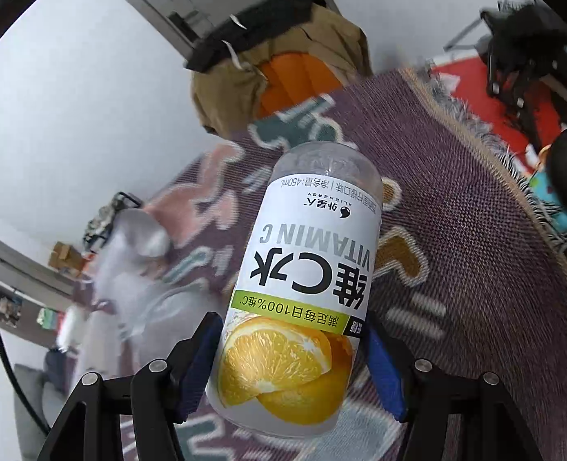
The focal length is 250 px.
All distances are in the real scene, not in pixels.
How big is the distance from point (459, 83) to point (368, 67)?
557 mm

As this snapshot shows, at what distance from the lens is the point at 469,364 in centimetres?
10.7

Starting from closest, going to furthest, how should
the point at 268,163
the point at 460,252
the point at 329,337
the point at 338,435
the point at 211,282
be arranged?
1. the point at 329,337
2. the point at 338,435
3. the point at 460,252
4. the point at 211,282
5. the point at 268,163

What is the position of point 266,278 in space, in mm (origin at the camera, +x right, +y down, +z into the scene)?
(-6, 17, 90)

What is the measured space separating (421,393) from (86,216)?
241.7cm

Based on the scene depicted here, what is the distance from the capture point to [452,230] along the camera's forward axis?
0.155m

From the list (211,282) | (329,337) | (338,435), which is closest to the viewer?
(329,337)

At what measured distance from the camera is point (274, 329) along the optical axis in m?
0.080

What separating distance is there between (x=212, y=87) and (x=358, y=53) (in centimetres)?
46.5

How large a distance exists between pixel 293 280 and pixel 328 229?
0.076ft

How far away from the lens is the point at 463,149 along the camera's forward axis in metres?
0.176

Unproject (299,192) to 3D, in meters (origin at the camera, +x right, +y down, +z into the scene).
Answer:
(0.006, -0.016, 0.101)

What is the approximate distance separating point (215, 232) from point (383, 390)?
0.837 feet

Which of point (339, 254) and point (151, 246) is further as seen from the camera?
point (151, 246)

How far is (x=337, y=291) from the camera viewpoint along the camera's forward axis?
0.281 ft

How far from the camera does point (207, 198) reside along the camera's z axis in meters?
0.329

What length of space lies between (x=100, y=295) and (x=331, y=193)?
409 mm

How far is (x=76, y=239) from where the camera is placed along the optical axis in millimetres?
1842

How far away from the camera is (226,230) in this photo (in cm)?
28.2

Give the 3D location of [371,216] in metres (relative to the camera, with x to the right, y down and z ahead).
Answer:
(0.037, -0.006, 0.103)

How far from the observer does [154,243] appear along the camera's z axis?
12.70 inches

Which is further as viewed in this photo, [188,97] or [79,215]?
[79,215]

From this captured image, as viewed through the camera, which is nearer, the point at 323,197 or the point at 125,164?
the point at 323,197
